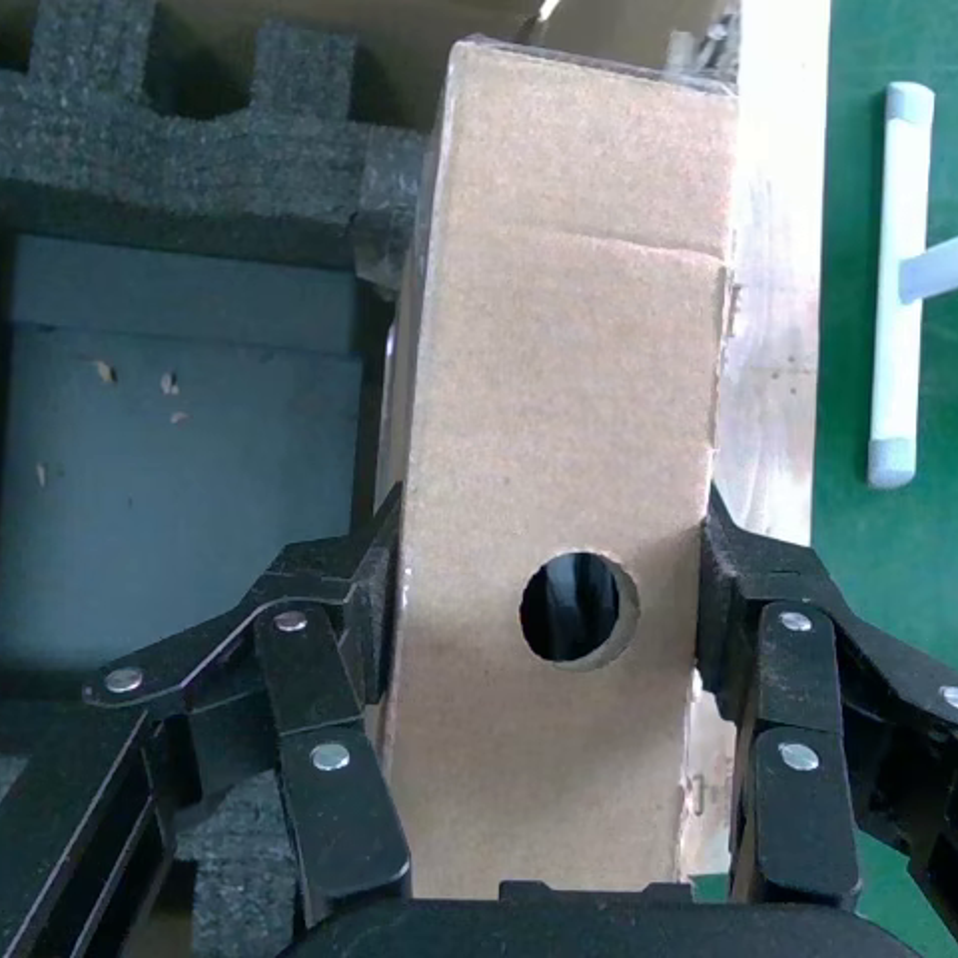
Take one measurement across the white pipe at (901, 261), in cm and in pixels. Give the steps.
Actual span ≈ 56.5 cm
Edges: (890, 488), (911, 82)
Span in pixels = √((911 - 890)² + (488 - 82)²) = 407 px
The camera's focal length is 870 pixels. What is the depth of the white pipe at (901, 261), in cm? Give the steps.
Distance = focal length · actual span / span in pixels = 870 · 56.5 / 407 = 120.8 cm
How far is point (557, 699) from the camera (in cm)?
13.8
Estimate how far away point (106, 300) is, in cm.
38.6
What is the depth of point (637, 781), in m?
0.140
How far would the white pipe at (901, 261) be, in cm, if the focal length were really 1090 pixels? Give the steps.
Distance = focal length · actual span / span in pixels = 1090 · 56.5 / 407 = 151.3 cm
